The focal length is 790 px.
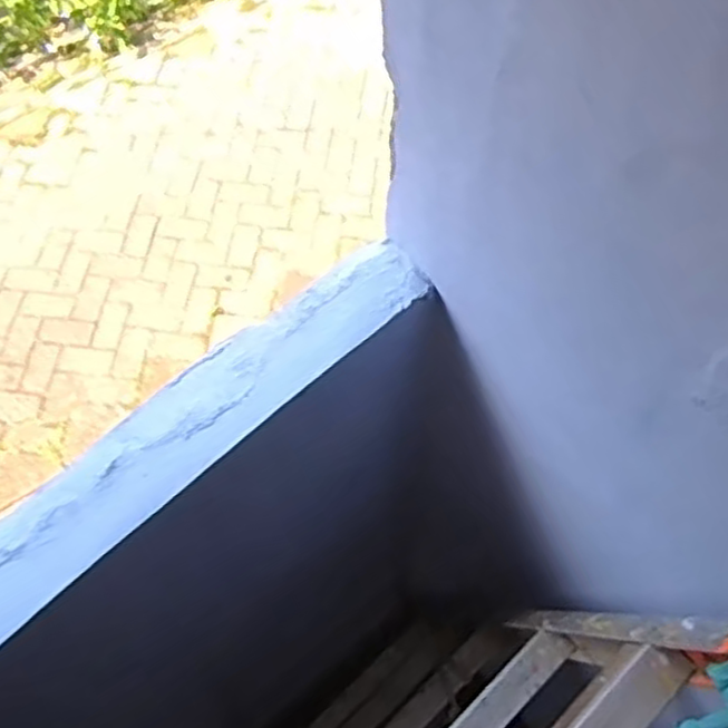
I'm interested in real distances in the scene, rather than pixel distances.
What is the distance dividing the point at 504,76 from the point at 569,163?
0.091m

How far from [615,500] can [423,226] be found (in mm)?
411

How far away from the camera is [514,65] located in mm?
642

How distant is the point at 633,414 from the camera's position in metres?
0.839

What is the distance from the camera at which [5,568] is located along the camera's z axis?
36.46 inches

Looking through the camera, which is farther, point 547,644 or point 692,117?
point 547,644

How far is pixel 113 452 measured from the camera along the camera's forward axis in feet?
3.164

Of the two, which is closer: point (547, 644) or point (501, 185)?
point (501, 185)

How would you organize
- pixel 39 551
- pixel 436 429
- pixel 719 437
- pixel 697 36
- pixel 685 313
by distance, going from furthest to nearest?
pixel 436 429 → pixel 39 551 → pixel 719 437 → pixel 685 313 → pixel 697 36

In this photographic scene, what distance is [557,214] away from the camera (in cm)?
72.4

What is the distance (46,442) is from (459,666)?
1.818 meters

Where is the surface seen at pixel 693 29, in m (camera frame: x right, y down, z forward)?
(0.209, -0.212, 0.494)

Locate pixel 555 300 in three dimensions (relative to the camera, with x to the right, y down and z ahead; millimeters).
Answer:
(198, -66, 814)

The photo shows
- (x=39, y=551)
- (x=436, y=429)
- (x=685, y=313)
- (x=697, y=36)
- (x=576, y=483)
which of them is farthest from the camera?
(x=436, y=429)

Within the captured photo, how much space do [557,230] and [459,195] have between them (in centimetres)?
13.2

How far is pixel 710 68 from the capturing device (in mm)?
502

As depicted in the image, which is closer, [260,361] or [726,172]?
[726,172]

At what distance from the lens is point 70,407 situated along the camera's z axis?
9.121ft

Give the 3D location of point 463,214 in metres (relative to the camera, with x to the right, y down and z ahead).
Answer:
(0.107, -0.162, 0.849)

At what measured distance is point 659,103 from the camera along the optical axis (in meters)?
0.552

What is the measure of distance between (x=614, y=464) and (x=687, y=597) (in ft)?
0.644

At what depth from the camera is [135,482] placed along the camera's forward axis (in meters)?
0.957

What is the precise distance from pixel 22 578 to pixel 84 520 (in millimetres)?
94
